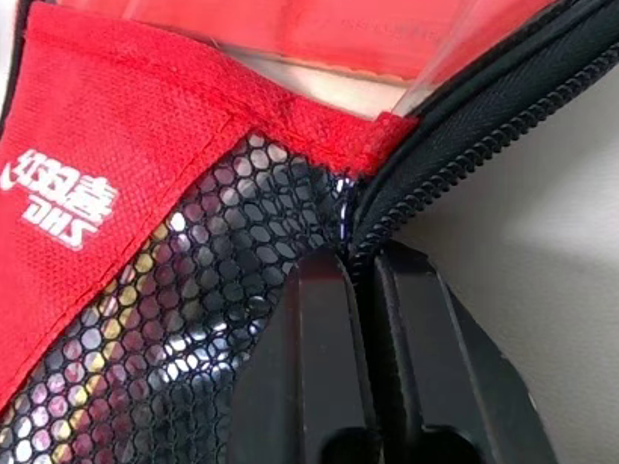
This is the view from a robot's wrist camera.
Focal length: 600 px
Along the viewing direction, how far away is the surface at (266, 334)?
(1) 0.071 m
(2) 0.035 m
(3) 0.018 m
(1) 0.071 m
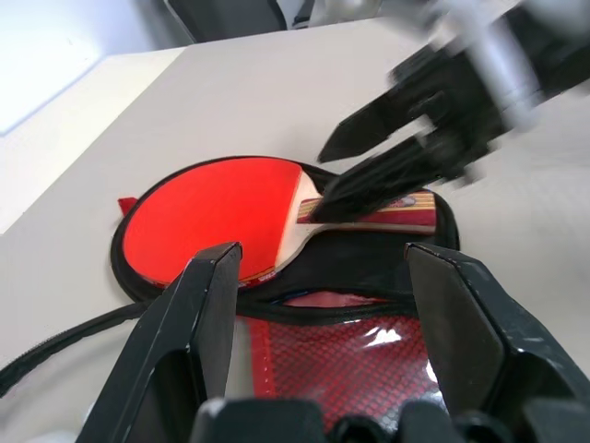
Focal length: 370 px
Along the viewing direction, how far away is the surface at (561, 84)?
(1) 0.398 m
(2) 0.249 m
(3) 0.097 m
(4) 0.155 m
(4) 0.155 m
